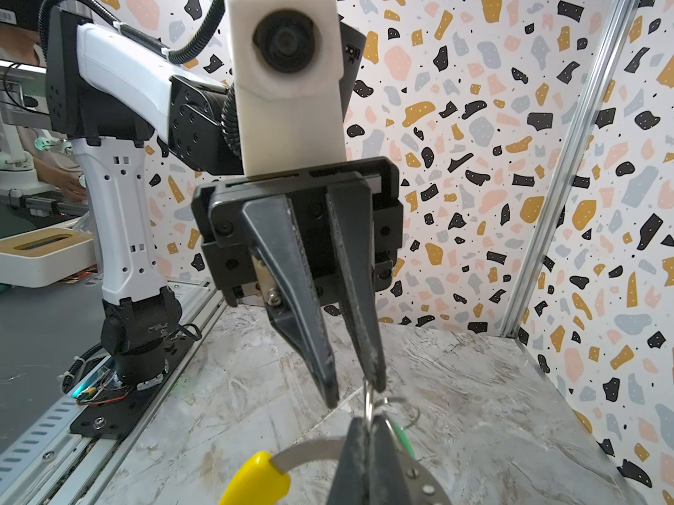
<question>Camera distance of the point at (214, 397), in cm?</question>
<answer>Roughly 52.2 cm.</answer>
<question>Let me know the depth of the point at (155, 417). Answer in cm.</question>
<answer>Roughly 48.1 cm.</answer>
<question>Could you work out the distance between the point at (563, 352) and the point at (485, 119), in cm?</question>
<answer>Roughly 51.2 cm.</answer>
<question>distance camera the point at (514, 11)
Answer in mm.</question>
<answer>Roughly 613 mm.</answer>
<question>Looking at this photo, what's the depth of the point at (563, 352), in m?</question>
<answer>Roughly 0.639 m.</answer>
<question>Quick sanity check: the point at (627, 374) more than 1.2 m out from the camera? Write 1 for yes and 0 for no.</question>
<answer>0</answer>
